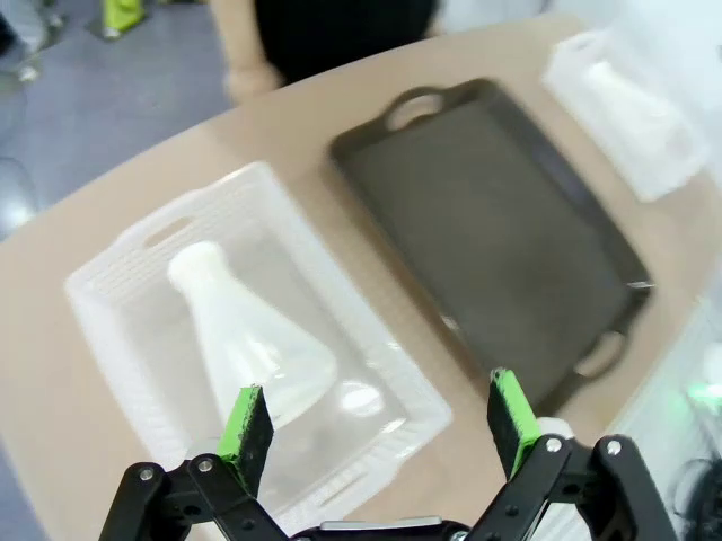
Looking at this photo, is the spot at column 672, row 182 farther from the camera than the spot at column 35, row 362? yes
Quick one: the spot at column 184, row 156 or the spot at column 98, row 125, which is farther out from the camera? Of the spot at column 98, row 125 and the spot at column 184, row 156, the more distant from the viewpoint is the spot at column 98, row 125.
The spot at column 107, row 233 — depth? The estimated depth of the spot at column 107, row 233 from the camera is 39.0 centimeters.
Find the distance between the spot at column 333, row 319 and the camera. The spot at column 333, row 319 sits 39.4 centimeters from the camera.
